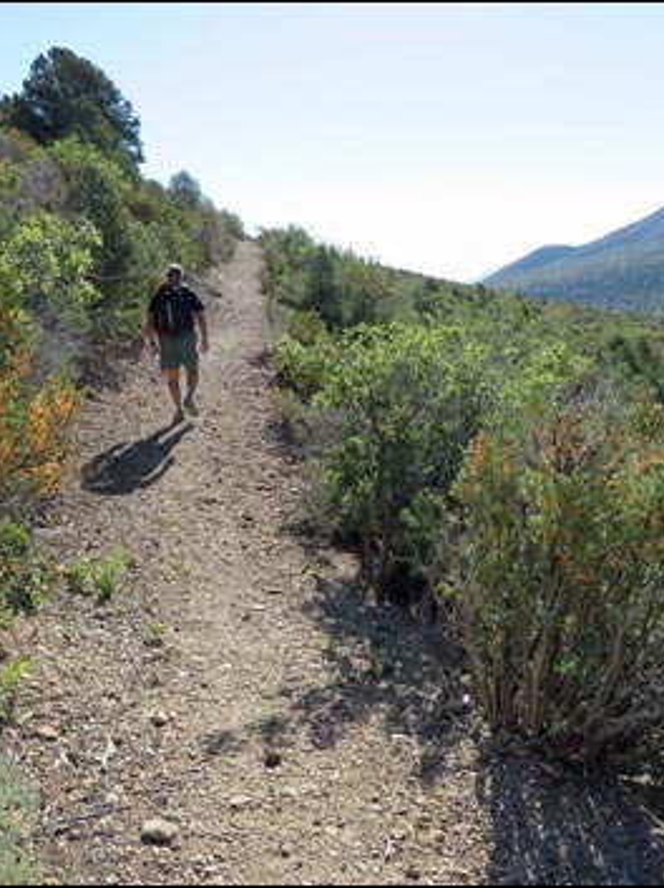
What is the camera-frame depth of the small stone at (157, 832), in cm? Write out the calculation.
Edges: (140, 832), (179, 832)
Actual size parallel to the image plane ≈ 14.2 cm
Apparent size = 179 - 140 = 39 px
Focal length ≈ 840 px
Distance from the camera = focal length · actual size / apparent size = 840 · 14.2 / 39 = 305.8 cm
